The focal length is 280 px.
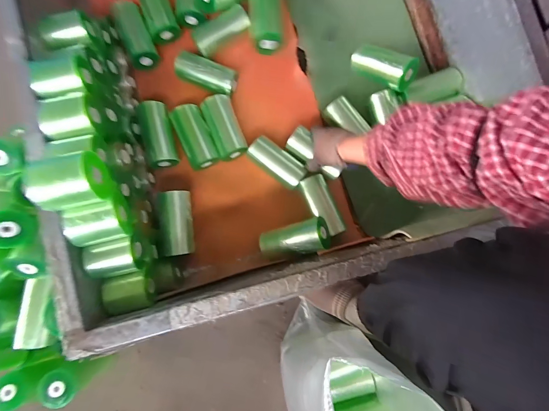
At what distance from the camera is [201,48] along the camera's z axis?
585 mm

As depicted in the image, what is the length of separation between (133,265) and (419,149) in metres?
0.423

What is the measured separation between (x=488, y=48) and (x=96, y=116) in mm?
687

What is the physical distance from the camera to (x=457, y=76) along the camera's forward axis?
1.866ft

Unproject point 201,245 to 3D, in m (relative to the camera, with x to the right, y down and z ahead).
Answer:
(-0.152, 0.083, 0.579)

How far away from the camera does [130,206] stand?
463 millimetres

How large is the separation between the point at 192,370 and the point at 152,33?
0.698 m

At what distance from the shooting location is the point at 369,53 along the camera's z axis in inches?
22.71

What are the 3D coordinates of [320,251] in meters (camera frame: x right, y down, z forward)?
(0.084, 0.083, 0.500)

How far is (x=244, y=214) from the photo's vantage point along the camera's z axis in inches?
22.73

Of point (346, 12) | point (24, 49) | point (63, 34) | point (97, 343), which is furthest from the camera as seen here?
point (346, 12)

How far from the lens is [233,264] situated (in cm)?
57.8

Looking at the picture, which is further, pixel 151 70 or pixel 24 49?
pixel 151 70

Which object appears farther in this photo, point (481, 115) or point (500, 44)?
point (500, 44)

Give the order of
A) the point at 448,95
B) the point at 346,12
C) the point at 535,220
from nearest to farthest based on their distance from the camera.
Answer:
the point at 535,220, the point at 448,95, the point at 346,12

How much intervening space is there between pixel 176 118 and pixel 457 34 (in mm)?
589

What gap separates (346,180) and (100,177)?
16.76 inches

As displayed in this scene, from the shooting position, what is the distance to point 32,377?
1.518 feet

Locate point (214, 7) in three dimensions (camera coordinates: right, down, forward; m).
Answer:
(-0.123, -0.405, 0.565)

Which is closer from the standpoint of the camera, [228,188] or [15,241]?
[15,241]

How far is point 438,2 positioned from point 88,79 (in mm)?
682

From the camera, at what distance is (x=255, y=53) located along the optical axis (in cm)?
60.7

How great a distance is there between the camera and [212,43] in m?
0.587
